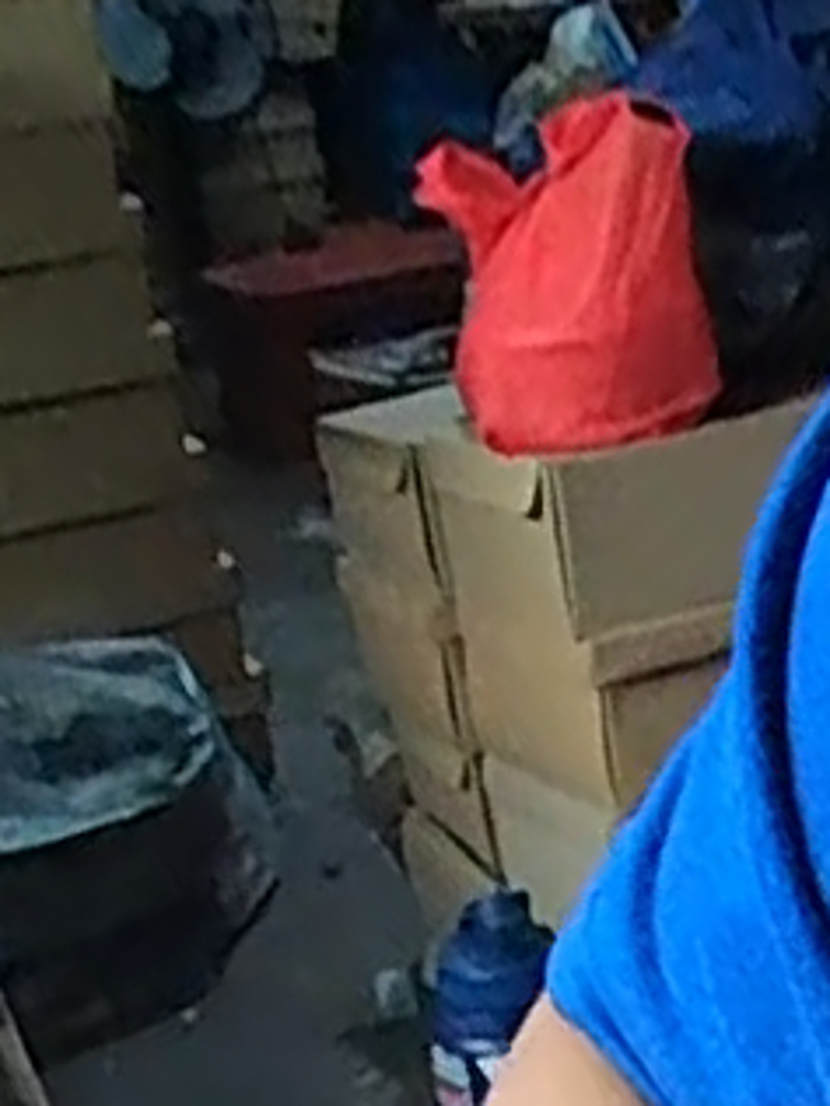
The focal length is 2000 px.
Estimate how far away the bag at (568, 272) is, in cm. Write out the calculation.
Endpoints: (551, 111), (626, 445)
Physical span ≈ 19.2 cm
Span in the image = √((626 − 551)² + (445 − 111)²) = 342 px
Distance = focal length × physical span ÷ span in the image = 2000 × 19.2 ÷ 342 = 112.3 cm
